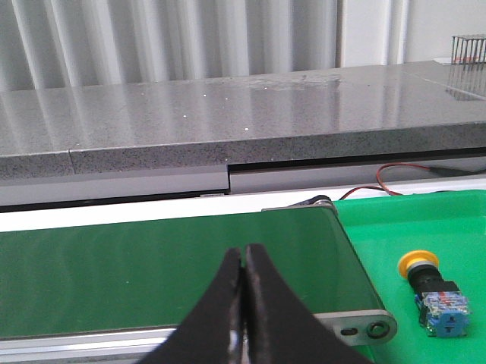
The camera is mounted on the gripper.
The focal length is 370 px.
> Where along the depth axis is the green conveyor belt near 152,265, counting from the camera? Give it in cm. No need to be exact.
about 33 centimetres
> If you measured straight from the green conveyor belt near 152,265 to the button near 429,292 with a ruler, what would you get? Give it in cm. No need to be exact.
about 24 centimetres
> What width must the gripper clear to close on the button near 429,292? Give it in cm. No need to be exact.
about 4 centimetres
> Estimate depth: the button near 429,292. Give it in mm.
about 324 millimetres
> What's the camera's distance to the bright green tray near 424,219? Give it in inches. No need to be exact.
about 19 inches
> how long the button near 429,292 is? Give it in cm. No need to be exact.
about 8 centimetres
